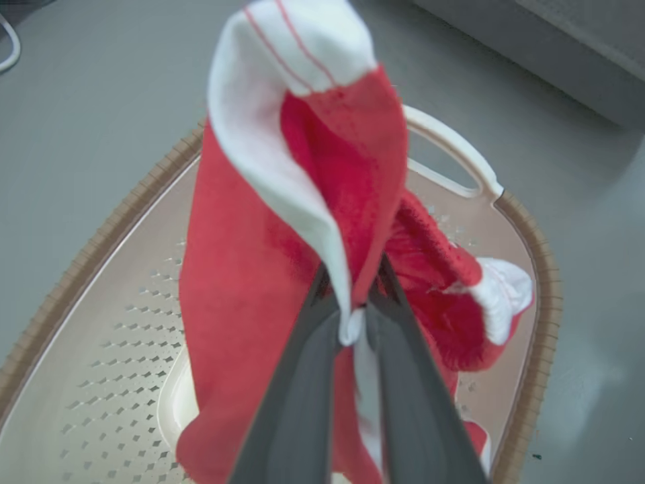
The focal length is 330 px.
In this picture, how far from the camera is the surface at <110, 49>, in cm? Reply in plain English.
The z-distance from the camera to the surface at <110, 49> is 41.3 cm.

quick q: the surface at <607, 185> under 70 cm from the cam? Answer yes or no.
yes

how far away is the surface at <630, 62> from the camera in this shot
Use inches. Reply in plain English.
Measured from the camera, the surface at <630, 62> is 9.1 in away.

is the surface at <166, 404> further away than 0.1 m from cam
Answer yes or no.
yes

